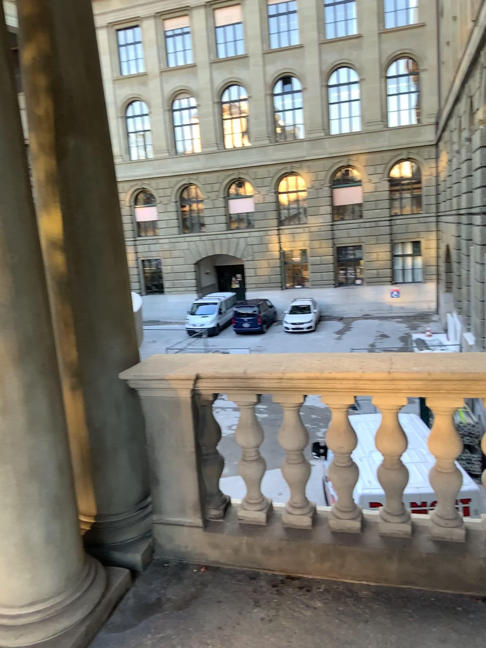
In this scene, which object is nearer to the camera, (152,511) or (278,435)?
(278,435)

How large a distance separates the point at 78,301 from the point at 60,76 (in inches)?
40.9

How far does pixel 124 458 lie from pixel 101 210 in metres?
1.26

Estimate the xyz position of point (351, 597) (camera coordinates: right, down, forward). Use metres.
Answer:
(0.48, 1.23, 2.35)

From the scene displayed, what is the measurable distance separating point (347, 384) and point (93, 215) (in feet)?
4.66

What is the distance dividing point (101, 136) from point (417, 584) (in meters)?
2.52

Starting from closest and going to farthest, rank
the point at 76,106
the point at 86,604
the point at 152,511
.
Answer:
the point at 86,604
the point at 76,106
the point at 152,511

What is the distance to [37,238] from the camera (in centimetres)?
214

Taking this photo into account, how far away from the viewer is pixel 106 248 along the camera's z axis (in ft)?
8.57

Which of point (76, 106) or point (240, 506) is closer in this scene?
point (76, 106)

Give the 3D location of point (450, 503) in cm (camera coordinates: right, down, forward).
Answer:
(92, 82, 236)

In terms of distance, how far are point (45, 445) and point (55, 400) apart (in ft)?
0.59

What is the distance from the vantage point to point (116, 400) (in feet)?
8.87

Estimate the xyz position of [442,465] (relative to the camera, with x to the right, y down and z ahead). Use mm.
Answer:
(880, 651, 2346)

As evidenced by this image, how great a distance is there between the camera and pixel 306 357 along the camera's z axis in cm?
242

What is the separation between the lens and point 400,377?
2.26m

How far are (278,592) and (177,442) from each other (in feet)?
2.66

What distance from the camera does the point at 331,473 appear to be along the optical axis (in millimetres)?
2521

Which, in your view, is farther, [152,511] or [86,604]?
[152,511]

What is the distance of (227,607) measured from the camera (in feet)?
7.67

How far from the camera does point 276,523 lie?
2.60 metres

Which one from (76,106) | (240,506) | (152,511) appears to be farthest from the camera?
(152,511)

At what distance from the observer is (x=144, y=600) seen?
241cm
